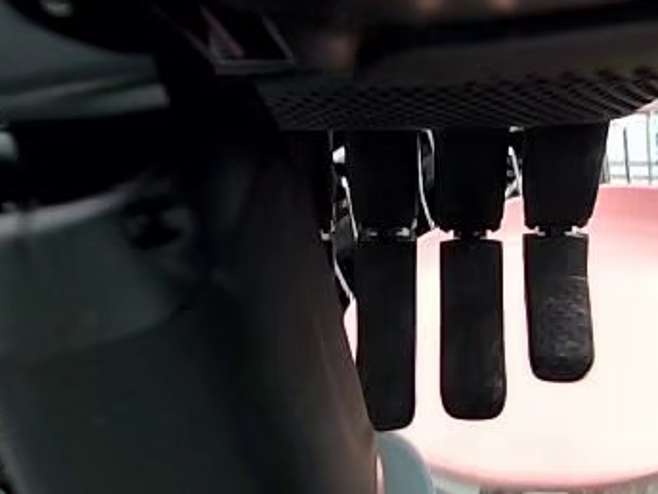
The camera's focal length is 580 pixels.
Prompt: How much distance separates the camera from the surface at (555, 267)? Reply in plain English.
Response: Measured from the camera, the surface at (555, 267) is 0.134 metres away.

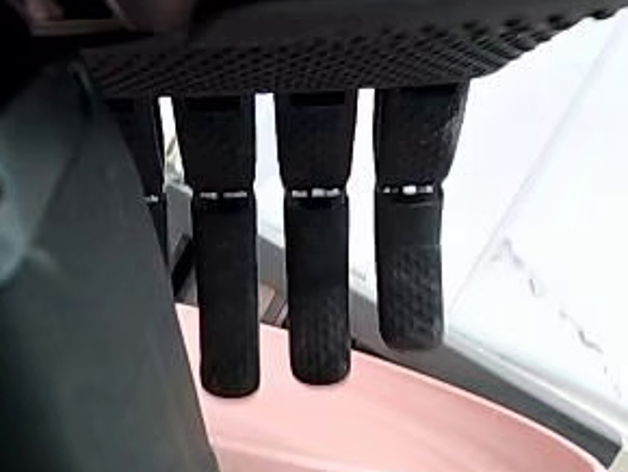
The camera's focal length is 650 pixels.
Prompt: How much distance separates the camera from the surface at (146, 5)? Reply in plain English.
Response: Measured from the camera, the surface at (146, 5) is 0.054 metres away.

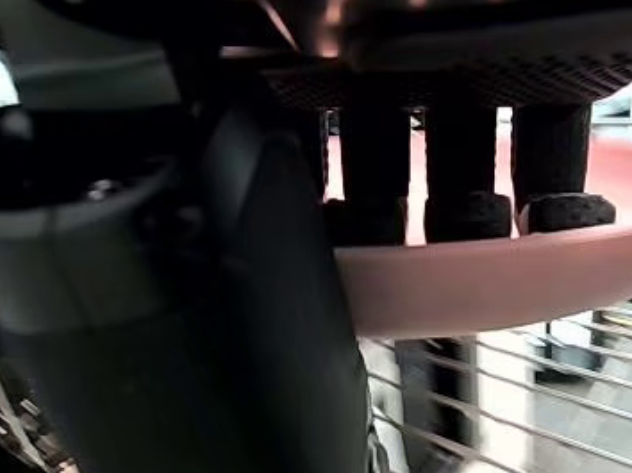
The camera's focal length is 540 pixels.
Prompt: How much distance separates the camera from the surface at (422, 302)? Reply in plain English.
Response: Measured from the camera, the surface at (422, 302) is 0.084 metres away.

